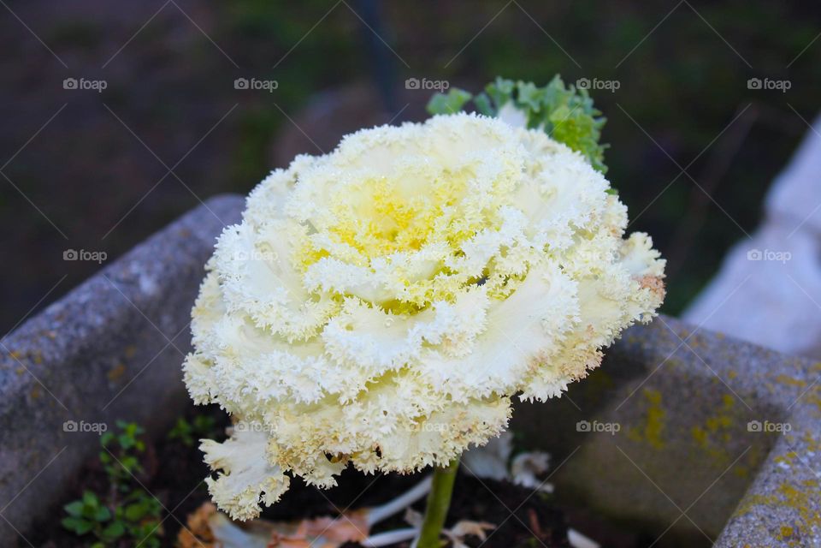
| depth of the point at (434, 175) | 446 mm |
| depth of the green leaf @ (540, 112) | 510 mm |
| the white ornamental cabbage @ (407, 302) observed depth | 425 mm |
| camera depth of the point at (397, 306) | 427 mm |
| the green leaf @ (540, 112) ↔ the white ornamental cabbage @ (407, 302) distance | 130 mm |
| more remote of the point at (303, 330) and the point at (528, 428) | The point at (528, 428) |
| Distance (the point at (397, 306), the point at (434, 175)) | 54 mm |
